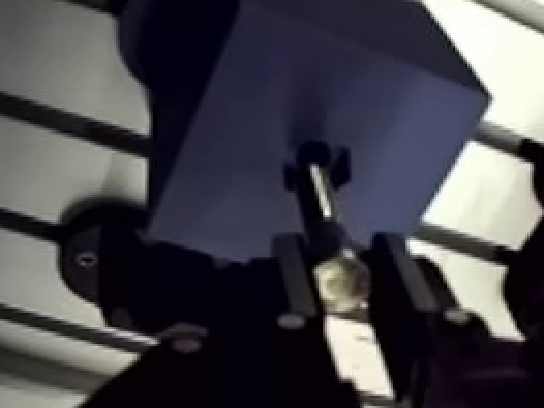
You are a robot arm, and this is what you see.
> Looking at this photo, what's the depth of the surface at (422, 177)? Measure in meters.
0.22 m
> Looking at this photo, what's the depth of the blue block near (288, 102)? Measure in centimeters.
20 cm
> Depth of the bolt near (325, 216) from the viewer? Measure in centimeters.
19 cm
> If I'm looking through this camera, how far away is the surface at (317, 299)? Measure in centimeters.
15 cm
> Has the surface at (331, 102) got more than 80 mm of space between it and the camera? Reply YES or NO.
YES
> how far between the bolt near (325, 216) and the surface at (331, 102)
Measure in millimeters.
34 mm
